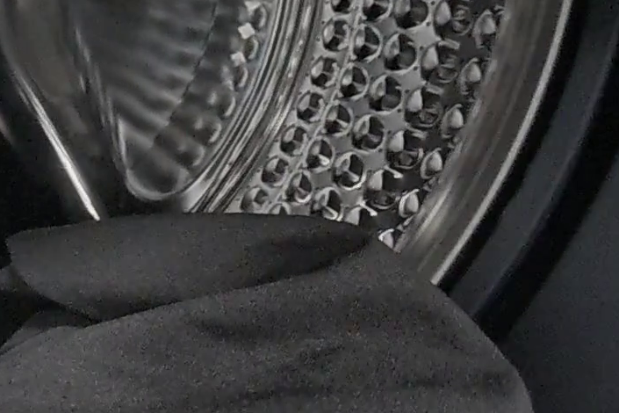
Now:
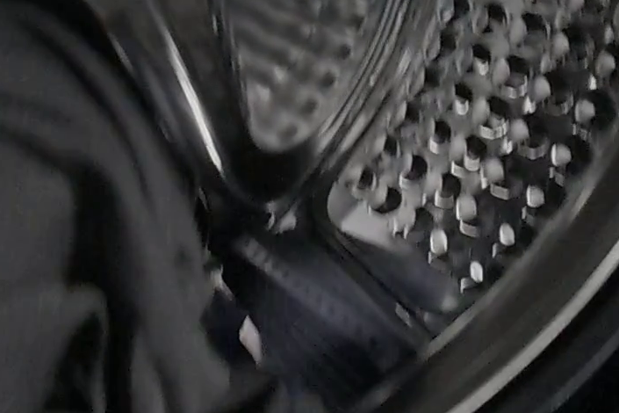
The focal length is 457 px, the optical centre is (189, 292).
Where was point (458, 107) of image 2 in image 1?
[324, 158]
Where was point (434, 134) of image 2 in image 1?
[301, 182]
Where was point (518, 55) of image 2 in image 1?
[378, 111]
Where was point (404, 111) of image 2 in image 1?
[276, 160]
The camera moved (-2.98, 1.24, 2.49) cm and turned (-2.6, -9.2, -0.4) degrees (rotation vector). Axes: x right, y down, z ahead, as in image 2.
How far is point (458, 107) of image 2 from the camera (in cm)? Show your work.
Match in image 1: (324, 158)
Lens distortion: too large to triangulate
Depth by eye ≈ 24.7 cm
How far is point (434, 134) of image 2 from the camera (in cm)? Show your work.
Match in image 1: (301, 182)
Lens distortion: too large to triangulate
Depth by eye ≈ 26.2 cm
